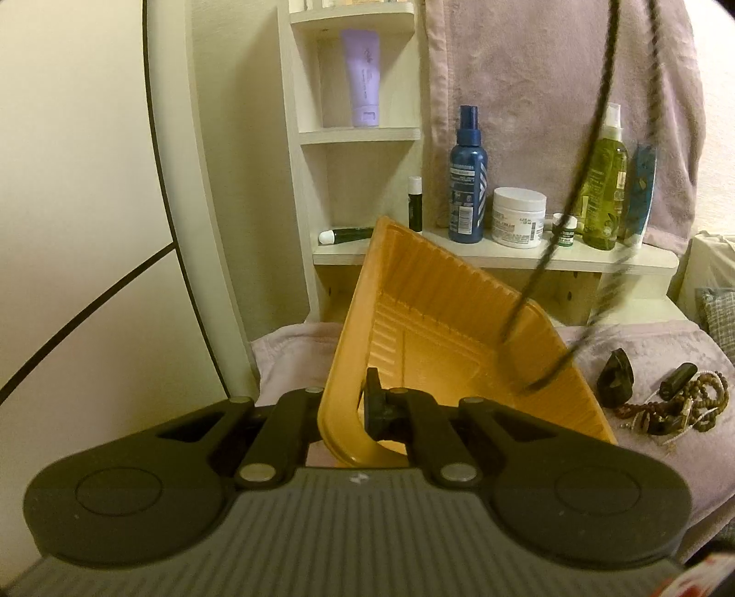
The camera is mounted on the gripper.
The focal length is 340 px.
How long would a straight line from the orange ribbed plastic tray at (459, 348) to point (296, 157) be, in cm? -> 24.8 cm
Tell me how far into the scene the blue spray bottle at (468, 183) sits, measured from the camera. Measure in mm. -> 335 mm
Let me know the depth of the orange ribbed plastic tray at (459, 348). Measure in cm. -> 32.4 cm
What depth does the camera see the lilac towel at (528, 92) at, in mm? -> 310 mm
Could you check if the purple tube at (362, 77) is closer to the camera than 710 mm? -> yes
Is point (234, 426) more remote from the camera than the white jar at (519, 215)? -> no
